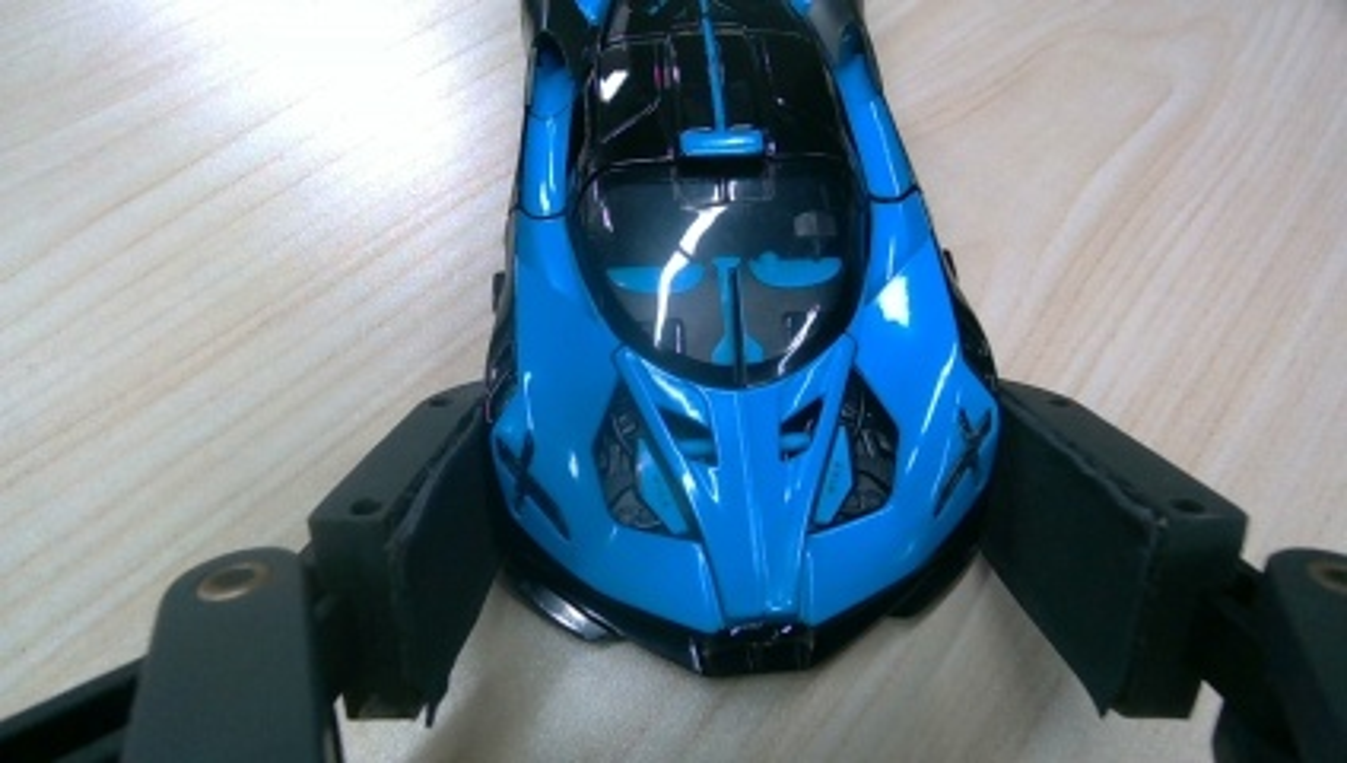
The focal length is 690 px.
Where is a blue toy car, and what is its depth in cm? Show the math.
Position in the image: (741, 373)
Endpoints: (494, 336), (983, 336)
Size in the image = 983 - 494 = 489 px
True size: about 6.0 cm
Distance = focal length * true size / size in the image = 690 * 6.0 / 489 = 8.5 cm
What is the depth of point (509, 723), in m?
0.09
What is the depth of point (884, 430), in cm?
8.1
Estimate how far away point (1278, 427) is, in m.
0.11
